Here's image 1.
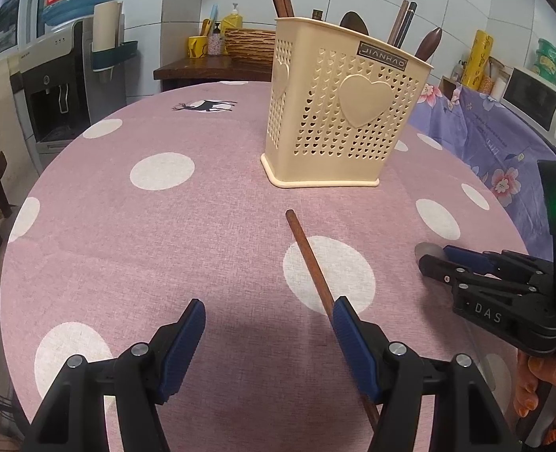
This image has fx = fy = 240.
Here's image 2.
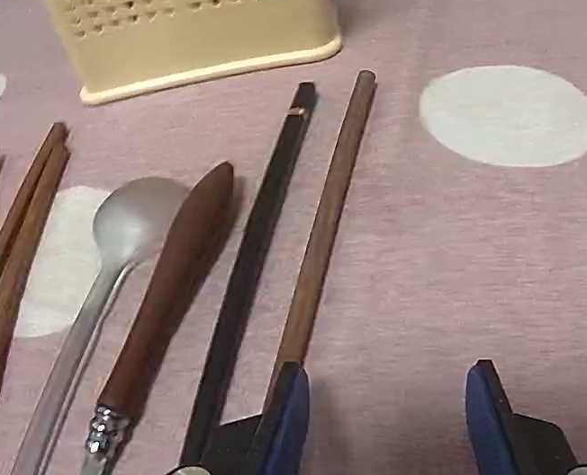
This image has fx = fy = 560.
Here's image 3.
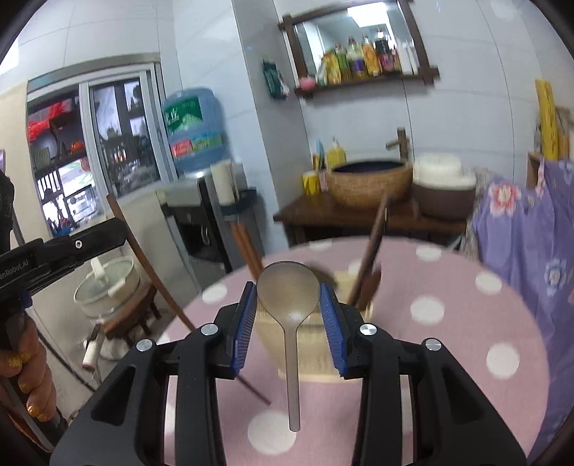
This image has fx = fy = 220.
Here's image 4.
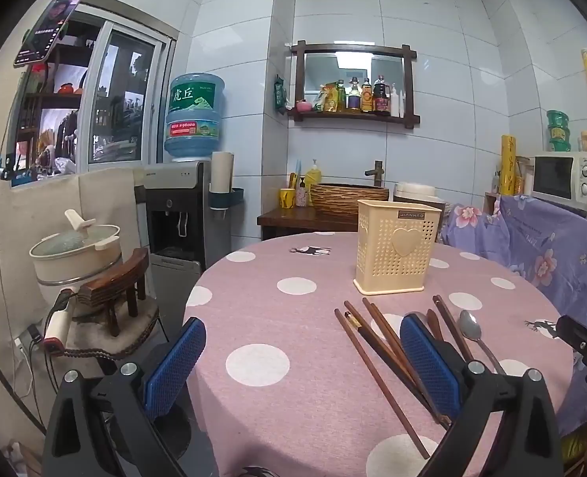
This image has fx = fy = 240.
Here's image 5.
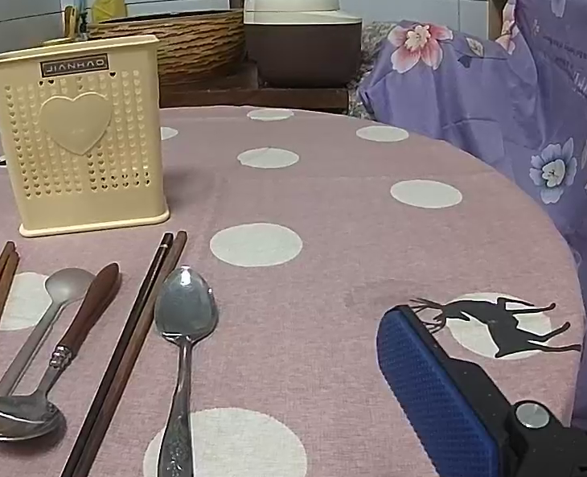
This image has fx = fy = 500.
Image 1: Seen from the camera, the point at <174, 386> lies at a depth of 58 mm.
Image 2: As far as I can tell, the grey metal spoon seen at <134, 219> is 192 mm from the camera.
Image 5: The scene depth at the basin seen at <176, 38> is 907 mm.
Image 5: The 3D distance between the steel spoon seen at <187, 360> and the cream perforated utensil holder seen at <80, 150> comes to 202 mm.
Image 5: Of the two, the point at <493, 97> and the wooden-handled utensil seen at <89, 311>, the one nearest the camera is the wooden-handled utensil seen at <89, 311>.
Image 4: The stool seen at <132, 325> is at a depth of 435 mm.
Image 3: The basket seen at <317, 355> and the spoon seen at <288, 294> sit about 175 mm from each other.
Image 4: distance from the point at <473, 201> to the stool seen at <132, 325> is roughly 1729 mm
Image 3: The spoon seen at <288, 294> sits 123 mm from the camera.
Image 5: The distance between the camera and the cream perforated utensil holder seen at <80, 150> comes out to 361 mm.
